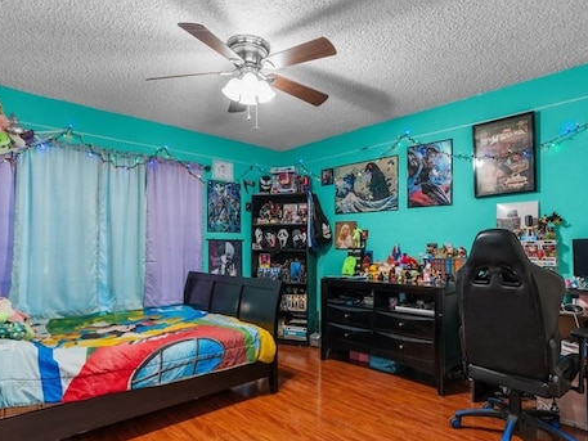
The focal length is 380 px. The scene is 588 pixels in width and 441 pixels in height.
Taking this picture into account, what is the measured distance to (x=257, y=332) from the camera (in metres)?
2.97

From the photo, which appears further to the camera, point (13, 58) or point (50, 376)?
point (13, 58)

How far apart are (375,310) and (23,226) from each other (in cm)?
325

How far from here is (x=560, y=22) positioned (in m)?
2.31

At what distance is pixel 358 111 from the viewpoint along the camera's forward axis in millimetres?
3926

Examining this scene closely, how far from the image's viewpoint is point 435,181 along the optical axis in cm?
372

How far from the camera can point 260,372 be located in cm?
296

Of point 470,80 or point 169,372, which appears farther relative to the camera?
point 470,80

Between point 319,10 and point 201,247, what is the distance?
9.91 ft

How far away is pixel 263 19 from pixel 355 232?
2625mm

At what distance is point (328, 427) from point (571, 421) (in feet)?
5.31

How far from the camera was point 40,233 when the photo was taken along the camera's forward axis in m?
3.48

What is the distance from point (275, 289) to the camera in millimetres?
3221

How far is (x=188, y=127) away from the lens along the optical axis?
4490 millimetres

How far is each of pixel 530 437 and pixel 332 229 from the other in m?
2.99

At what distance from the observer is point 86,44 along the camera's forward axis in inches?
107

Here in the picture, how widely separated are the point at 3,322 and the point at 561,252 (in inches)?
154

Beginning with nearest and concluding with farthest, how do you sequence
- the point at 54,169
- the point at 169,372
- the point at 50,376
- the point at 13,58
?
the point at 50,376 < the point at 169,372 < the point at 13,58 < the point at 54,169

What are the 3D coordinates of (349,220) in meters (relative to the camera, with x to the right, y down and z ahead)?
(0.68, 0.01, 4.56)

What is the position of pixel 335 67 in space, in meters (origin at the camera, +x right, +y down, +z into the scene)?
(0.33, -1.18, 2.98)

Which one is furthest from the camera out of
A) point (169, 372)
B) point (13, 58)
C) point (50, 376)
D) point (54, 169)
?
point (54, 169)

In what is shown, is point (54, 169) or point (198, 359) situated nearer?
point (198, 359)

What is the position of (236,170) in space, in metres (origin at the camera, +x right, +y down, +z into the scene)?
(-0.74, -0.64, 4.98)
